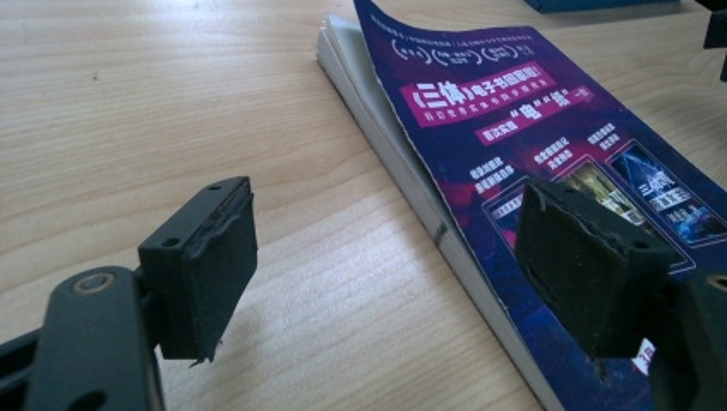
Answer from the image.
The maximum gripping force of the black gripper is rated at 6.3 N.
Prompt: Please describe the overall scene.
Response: A paperback publication with a dark blue and purple cover, printed with Chinese text, lies on a light wood-grain surface. The two black jaws of a gripper extend into the foreground, one to the left of the publication and the other in front of its cover. Part of a dark blue object is visible at the upper edge.

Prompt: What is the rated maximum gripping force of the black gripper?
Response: The rated maximum gripping force of the black gripper is 6.3 N.

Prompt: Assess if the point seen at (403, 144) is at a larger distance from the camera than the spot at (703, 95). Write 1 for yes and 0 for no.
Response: 0

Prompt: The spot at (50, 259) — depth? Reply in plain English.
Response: I'd estimate 121 mm.

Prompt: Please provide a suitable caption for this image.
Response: A black gripper is positioned near a colourful paperback publication on a wooden table.

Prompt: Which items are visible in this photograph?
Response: The photograph shows a paperback book or magazine, a wooden table surface, two black gripper jaws, and part of a dark blue object at the upper edge.

